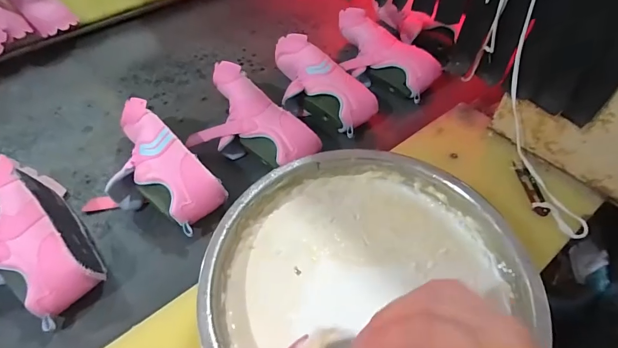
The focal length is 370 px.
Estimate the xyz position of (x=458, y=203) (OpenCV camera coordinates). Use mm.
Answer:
(183, 35, 456)

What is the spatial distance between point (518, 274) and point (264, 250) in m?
0.278

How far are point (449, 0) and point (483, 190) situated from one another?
0.964 ft

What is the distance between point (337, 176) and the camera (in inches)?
19.86

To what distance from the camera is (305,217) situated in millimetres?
470

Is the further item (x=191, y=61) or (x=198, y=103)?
(x=191, y=61)

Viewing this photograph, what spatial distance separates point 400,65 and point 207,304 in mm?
600

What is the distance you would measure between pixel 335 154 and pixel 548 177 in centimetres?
35.6

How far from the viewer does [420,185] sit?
19.22 inches

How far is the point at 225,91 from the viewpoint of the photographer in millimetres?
696

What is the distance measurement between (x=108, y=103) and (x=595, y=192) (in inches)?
34.82

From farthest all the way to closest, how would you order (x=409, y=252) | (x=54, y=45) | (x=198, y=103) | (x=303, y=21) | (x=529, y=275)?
(x=303, y=21)
(x=54, y=45)
(x=198, y=103)
(x=409, y=252)
(x=529, y=275)

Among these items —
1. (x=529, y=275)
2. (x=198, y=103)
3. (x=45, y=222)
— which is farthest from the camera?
(x=198, y=103)

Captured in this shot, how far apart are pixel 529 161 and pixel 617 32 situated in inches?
8.46

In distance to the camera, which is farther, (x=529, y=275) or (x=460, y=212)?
(x=460, y=212)

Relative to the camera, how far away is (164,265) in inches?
21.22

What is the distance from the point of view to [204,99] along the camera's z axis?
0.781 meters

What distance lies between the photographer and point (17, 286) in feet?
1.594

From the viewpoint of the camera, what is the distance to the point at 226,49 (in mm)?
877

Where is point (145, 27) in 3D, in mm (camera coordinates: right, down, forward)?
(-403, -362, 923)

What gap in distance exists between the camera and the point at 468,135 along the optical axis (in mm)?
650

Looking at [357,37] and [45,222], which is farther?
[357,37]

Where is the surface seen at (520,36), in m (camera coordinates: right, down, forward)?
(0.290, -0.188, 0.511)
